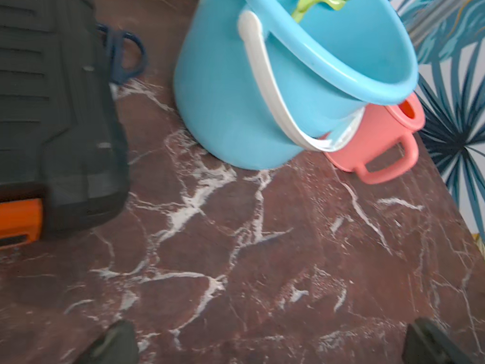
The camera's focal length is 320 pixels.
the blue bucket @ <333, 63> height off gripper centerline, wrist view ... up by 40 mm
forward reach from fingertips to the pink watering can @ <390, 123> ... 309 mm
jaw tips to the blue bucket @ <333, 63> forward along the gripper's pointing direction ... 149 mm
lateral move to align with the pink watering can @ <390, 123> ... right by 151 mm
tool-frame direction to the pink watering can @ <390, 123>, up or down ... down
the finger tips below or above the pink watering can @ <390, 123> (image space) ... below
